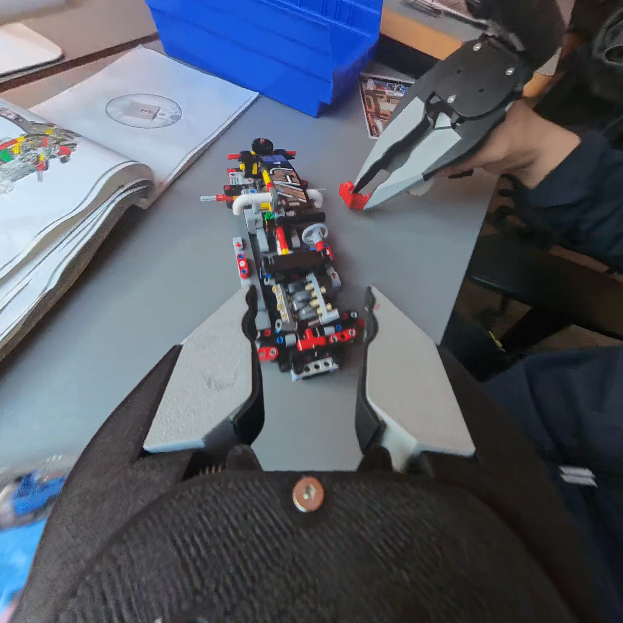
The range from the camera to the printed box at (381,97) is 0.45 meters.
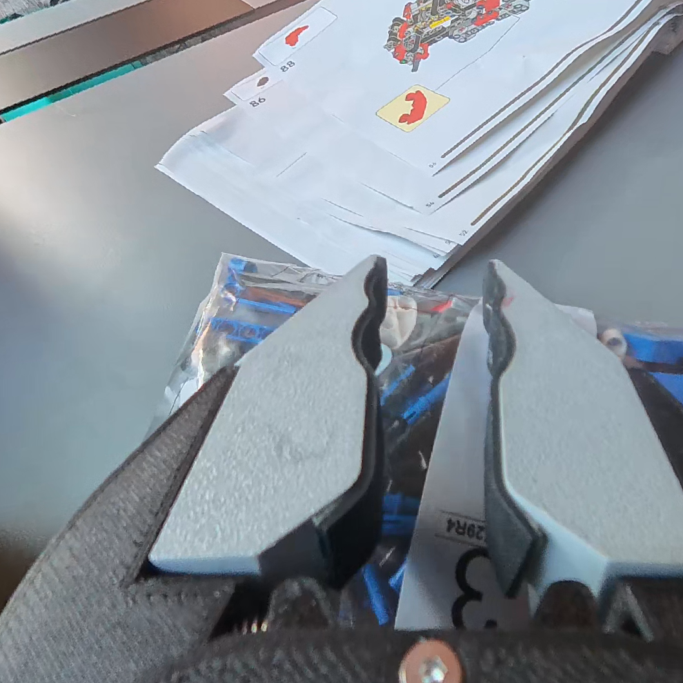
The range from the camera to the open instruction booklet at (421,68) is 0.30 meters.
